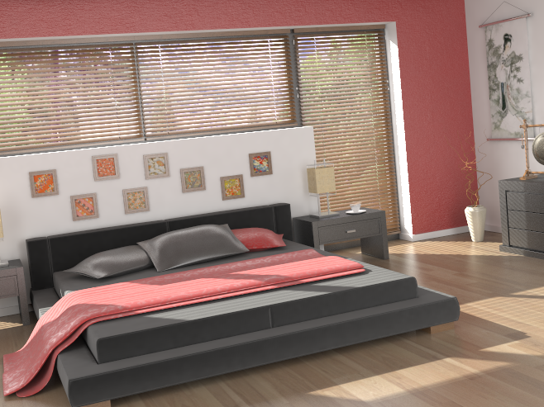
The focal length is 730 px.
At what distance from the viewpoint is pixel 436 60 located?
7046 millimetres

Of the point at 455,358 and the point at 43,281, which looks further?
the point at 43,281

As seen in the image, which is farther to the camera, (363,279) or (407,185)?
(407,185)

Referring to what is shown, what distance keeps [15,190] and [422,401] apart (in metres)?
3.63

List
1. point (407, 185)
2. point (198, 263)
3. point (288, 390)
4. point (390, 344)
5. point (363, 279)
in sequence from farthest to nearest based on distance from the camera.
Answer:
point (407, 185), point (198, 263), point (363, 279), point (390, 344), point (288, 390)

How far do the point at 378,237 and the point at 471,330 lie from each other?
88.9 inches

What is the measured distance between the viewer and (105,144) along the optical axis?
611cm

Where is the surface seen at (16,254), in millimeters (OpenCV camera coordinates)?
(-1951, 391, 5619)

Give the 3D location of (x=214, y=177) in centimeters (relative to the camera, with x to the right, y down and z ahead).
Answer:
(-48, -22, 617)

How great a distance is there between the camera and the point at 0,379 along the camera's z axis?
13.5 ft

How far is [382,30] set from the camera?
7.02 meters

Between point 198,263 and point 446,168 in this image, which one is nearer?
point 198,263

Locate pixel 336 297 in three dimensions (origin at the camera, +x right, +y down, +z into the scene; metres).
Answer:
(0.36, 0.52, 4.09)

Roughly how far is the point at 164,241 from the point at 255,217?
105 cm

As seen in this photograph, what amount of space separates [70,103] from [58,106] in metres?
0.11

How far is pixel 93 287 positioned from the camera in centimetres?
470

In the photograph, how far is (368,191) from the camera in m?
7.05

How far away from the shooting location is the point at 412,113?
22.9 feet

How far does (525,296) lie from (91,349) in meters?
2.75

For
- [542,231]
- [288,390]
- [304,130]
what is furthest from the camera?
[304,130]

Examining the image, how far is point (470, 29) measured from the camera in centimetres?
710

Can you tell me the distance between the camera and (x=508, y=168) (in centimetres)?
687

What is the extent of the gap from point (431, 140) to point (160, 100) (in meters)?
2.65
